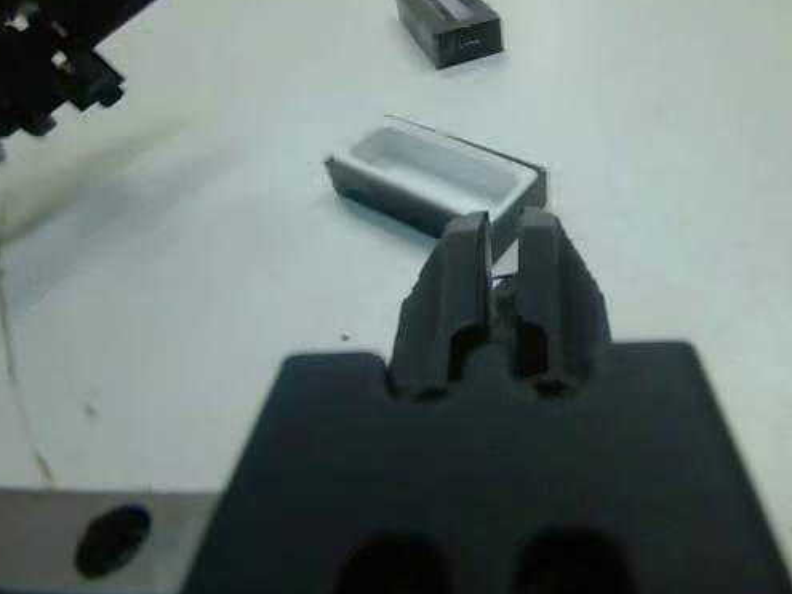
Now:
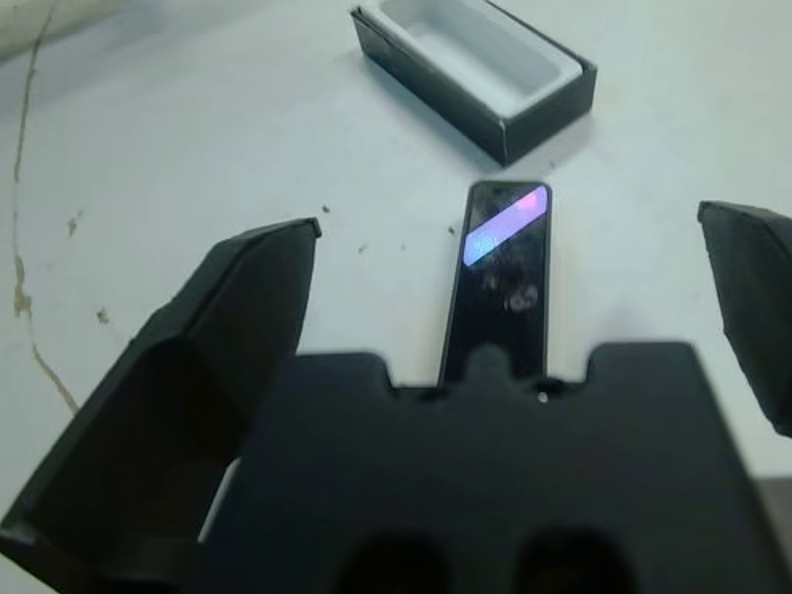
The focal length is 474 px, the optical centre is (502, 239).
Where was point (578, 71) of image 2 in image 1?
[533, 175]
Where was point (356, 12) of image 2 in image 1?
[329, 160]
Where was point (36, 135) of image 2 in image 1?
[23, 332]
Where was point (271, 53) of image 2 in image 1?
[249, 210]
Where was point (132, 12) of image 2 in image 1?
[94, 196]
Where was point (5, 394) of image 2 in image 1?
out of view
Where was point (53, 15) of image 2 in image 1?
[9, 212]
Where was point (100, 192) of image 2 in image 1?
[110, 374]
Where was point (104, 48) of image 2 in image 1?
[75, 235]
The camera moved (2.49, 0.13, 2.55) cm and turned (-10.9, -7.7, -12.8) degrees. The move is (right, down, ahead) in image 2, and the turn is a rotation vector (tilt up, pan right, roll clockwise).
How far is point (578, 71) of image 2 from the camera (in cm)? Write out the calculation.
Same point in image 1: (533, 175)
Lens distortion: small
Corrected for the turn = (533, 175) rotated by (10.9, 7.7, 12.8) degrees = (625, 94)
Disparity in x = 625 - 578 = 47 px
Pixels from centre = 625 - 502 = 123 px
Depth = (focal length · move right - pixels from centre · move ahead) / disparity = (474 · 2.49 - 123 · 2.55) / 47 = (1180.26 - 313.65) / 47 = 866.61 / 47 = 18.4 cm
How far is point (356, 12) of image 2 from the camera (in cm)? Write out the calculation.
Same point in image 1: (329, 160)
Lens distortion: small
Corrected for the turn = (329, 160) rotated by (10.9, 7.7, 12.8) degrees = (422, 38)
Disparity in x = 422 - 356 = 66 px
Pixels from centre = 422 - 502 = -80 px
Depth = (focal length · move right - pixels from centre · move ahead) / disparity = (474 · 2.49 - (-80) · 2.55) / 66 = (1180.26 - (-204)) / 66 = 1384.26 / 66 = 21.0 cm
